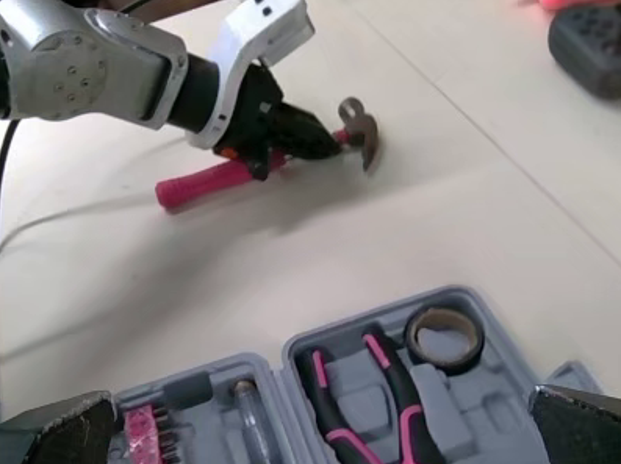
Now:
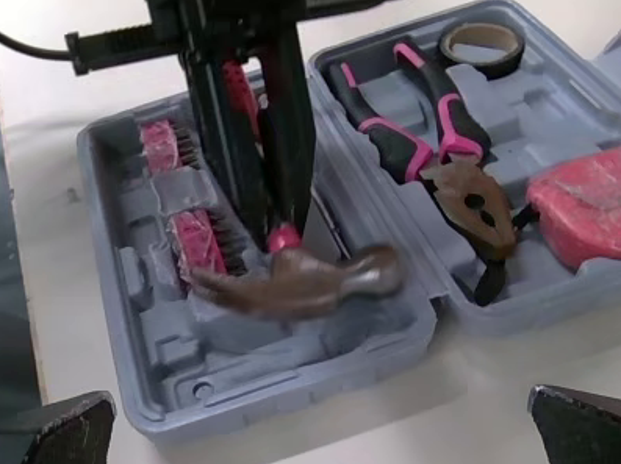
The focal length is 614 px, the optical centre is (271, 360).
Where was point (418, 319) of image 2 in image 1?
out of view
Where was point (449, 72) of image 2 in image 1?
[413, 374]
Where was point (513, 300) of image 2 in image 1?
out of view
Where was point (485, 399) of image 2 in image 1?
out of view
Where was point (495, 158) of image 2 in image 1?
out of view
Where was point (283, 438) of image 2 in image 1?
out of view
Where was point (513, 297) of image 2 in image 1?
out of view
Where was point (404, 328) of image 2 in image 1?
out of view
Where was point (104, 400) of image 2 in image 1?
on the gripper
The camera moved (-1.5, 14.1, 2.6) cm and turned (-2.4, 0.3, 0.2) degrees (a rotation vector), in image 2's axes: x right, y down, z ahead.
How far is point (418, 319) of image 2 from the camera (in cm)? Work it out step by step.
Same point in image 1: out of view, so can't triangulate
Depth by eye ≈ 22.7 cm
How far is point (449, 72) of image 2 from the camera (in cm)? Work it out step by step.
Same point in image 1: (413, 374)
Lens distortion: small
Without the rotation = (413, 374) rotated by (2.4, -0.3, -0.2) degrees = (410, 348)
Shift in y = 348 - 72 = 276 px
Pixels from centre = 348 - 360 = -12 px
Depth = (focal length × move down - pixels from centre × move ahead) / shift = (614 × 14.1 - (-12) × 2.6) / 276 = (8657.4 - (-31.2)) / 276 = 8688.6 / 276 = 31.5 cm
